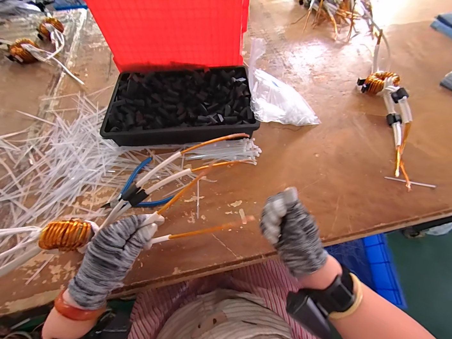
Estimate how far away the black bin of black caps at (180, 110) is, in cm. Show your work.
Edges: (99, 132), (260, 122)
Physical size ≈ 43.7 cm
Size in pixels = √((260 − 99)² + (132 − 122)²) = 161 px
Focal length ≈ 190 px
Depth = focal length × physical size ÷ size in pixels = 190 × 43.7 ÷ 161 = 51.6 cm
